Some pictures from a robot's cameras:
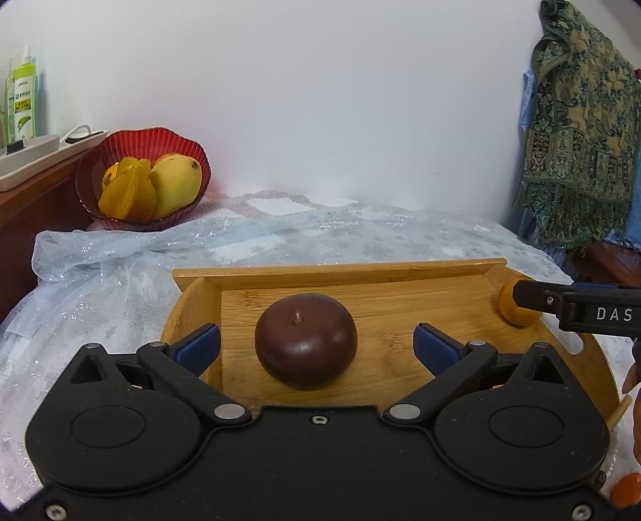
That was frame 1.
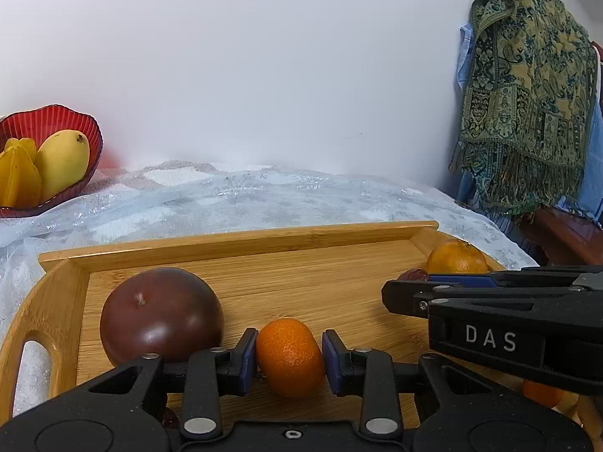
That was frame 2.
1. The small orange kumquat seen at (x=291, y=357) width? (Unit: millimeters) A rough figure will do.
27 mm
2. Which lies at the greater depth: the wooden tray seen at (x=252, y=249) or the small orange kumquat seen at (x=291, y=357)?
the wooden tray
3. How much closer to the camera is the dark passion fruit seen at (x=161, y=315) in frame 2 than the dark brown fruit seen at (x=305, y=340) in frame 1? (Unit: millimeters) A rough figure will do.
36 mm
